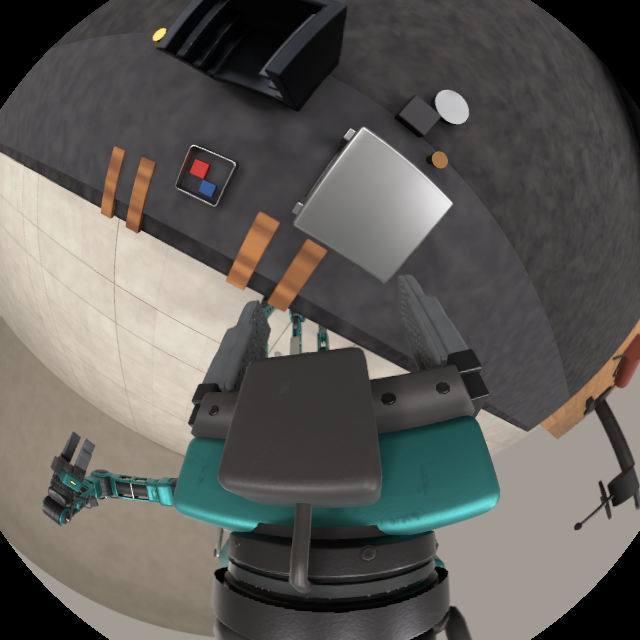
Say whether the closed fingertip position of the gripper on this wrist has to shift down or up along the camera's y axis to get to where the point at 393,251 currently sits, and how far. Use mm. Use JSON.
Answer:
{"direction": "up", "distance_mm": 54}

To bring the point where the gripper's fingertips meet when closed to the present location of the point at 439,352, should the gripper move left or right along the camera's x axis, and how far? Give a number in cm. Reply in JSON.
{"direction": "right", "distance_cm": 4.3}

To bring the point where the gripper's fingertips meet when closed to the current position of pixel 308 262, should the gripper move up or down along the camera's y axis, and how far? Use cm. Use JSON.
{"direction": "up", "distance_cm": 8.6}

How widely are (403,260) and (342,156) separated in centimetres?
11.1

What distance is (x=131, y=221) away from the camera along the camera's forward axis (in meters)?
0.32

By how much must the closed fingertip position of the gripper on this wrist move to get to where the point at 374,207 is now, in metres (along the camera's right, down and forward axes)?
(0.040, -0.086, 0.021)

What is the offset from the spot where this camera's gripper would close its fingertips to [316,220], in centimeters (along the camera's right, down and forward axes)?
(-1.0, -7.6, 3.0)

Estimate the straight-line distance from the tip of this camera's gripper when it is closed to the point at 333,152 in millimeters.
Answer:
259

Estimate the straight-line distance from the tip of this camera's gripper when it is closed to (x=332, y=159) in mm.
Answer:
244

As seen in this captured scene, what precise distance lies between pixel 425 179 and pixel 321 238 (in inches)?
4.30

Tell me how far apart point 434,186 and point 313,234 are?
11.9 centimetres

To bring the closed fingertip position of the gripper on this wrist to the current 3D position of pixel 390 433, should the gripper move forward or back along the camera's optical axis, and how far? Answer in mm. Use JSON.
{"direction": "back", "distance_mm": 102}

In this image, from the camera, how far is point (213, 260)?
0.39 meters

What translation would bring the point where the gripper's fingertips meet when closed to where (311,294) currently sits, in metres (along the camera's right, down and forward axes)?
(-0.023, -0.036, 0.264)

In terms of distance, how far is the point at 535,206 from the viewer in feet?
0.92

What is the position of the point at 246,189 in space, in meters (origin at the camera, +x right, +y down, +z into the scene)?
(-0.114, -0.203, 0.307)

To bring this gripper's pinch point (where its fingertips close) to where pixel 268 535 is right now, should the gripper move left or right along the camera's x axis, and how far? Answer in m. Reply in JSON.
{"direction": "left", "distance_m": 0.019}

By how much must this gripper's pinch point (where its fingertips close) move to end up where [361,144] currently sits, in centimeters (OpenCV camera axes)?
(2.6, -13.0, -1.2)

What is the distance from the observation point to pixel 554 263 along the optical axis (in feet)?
1.13

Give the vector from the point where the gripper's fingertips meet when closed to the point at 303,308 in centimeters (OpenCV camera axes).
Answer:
(-3.9, -1.2, 29.3)
